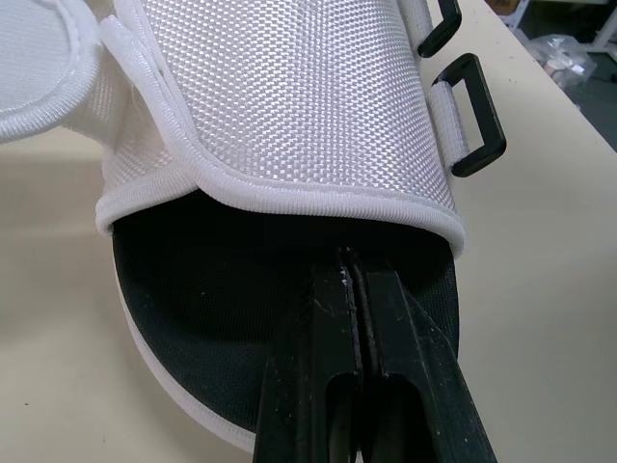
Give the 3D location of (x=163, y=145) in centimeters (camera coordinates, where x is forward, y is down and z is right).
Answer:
(8.8, -2.0, -3.4)

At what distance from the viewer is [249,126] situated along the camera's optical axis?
0.078 m

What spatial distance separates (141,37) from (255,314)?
71 millimetres

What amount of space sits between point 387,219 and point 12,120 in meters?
0.086

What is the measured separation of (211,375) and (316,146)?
5.8cm

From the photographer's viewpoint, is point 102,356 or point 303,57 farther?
point 102,356

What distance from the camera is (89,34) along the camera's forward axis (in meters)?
0.092

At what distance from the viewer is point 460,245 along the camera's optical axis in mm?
97

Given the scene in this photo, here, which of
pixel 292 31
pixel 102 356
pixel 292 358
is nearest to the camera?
pixel 292 358

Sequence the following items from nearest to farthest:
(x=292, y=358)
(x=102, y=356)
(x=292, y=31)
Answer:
(x=292, y=358), (x=292, y=31), (x=102, y=356)

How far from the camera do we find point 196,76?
82 millimetres

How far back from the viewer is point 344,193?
8.1cm

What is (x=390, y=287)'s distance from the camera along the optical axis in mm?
70

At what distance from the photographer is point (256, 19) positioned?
8.8cm

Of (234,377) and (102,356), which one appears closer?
(234,377)

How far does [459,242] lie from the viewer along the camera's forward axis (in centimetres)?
9.6

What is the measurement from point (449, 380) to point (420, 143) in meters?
0.058

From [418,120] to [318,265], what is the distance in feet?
0.161

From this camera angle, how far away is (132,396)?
0.116 metres

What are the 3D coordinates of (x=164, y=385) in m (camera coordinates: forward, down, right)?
(0.089, 0.037, -0.035)

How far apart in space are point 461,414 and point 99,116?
102mm

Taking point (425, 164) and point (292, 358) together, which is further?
point (425, 164)

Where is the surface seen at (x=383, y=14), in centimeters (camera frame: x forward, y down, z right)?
(10.7, -6.3, 2.2)
